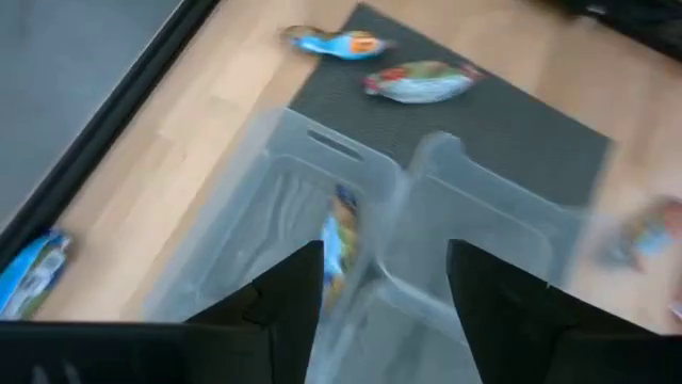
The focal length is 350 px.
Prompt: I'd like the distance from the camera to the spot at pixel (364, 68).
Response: Around 41.0 cm.

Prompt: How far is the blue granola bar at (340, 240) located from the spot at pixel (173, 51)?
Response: Approximately 27.9 cm.

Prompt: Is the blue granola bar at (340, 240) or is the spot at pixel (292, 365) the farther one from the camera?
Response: The more distant is the blue granola bar at (340, 240).

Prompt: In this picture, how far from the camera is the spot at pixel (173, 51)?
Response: It's roughly 38.0 cm from the lens.

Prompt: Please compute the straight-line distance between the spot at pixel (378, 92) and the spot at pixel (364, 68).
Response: 4.1 cm

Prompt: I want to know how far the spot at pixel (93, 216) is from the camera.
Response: That's 33.7 cm.

